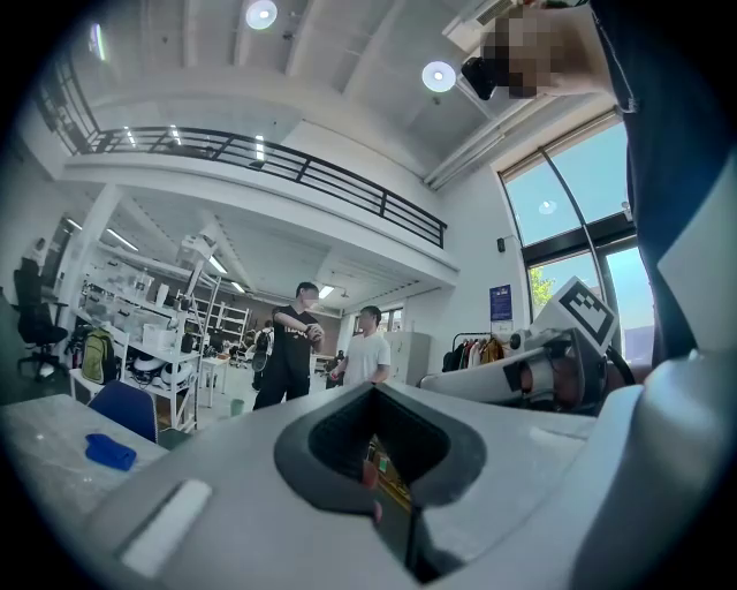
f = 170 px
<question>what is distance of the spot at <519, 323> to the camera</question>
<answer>64.2 in</answer>
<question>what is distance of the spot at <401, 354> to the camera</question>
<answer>107.0 in</answer>
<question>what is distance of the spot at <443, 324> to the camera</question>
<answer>104.2 in</answer>
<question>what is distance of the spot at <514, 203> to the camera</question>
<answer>84.2 in</answer>
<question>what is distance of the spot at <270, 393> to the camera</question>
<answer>45.9 in</answer>
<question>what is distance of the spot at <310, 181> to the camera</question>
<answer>78.9 in</answer>
